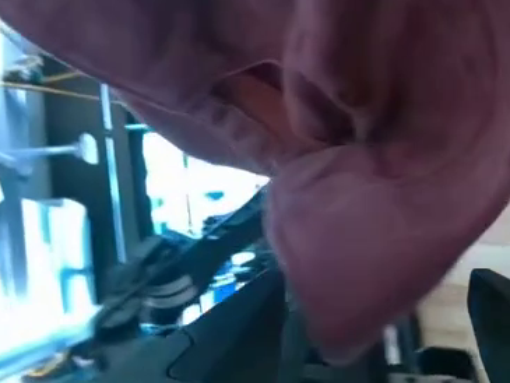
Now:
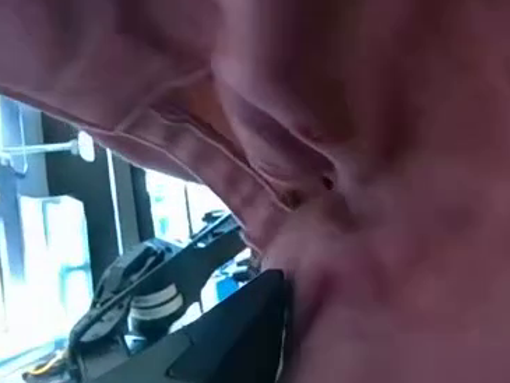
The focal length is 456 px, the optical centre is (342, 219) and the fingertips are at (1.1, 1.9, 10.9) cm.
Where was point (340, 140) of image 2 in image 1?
[363, 104]
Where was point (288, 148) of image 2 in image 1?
[322, 115]
